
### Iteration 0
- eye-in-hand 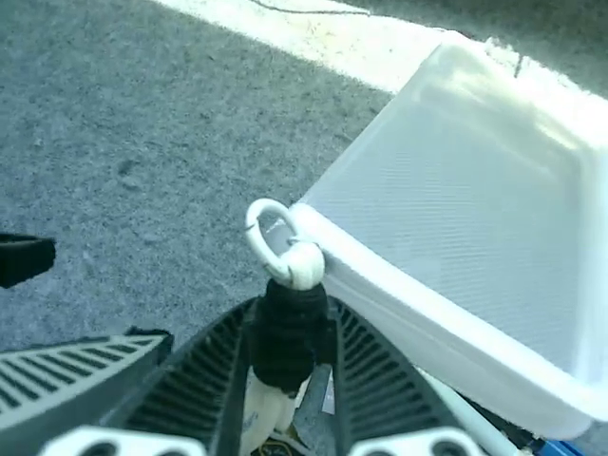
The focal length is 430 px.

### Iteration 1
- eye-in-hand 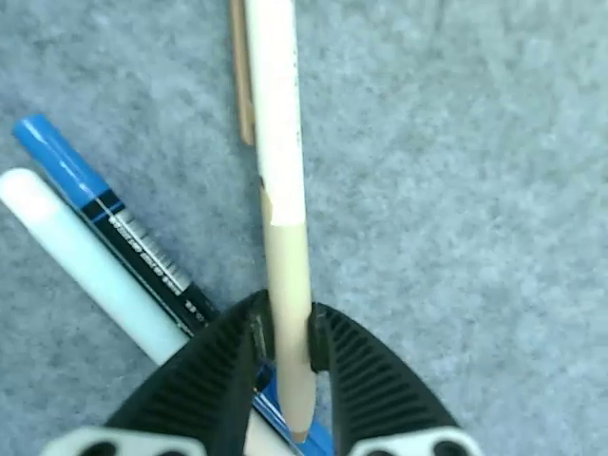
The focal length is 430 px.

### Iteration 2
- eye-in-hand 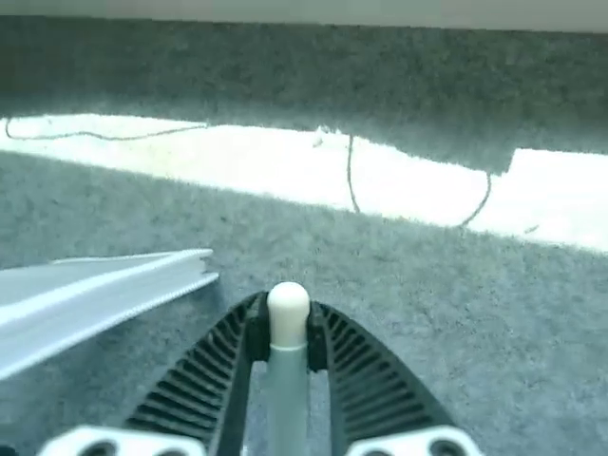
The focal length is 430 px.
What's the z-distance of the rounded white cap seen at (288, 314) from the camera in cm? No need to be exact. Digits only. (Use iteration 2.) 12

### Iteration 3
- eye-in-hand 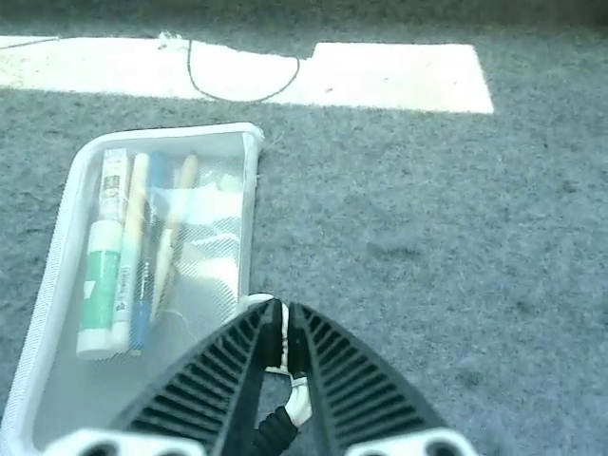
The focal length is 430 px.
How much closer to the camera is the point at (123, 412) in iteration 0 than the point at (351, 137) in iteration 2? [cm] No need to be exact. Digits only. 24
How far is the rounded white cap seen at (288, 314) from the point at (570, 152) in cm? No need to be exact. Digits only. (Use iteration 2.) 25
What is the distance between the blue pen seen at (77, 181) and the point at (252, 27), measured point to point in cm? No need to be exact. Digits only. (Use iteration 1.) 6
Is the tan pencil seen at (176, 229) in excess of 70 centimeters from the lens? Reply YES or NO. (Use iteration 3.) NO
